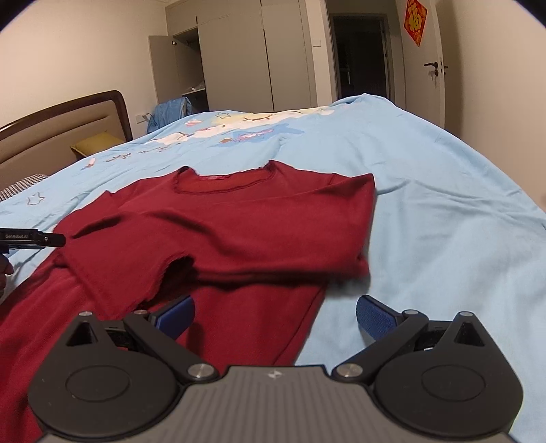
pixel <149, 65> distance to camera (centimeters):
216.0
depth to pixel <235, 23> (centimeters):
204.8
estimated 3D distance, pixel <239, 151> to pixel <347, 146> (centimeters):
23.5
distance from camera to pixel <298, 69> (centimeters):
223.4
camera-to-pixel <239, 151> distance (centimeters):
53.4
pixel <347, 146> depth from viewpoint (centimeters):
44.5
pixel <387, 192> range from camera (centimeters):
28.6
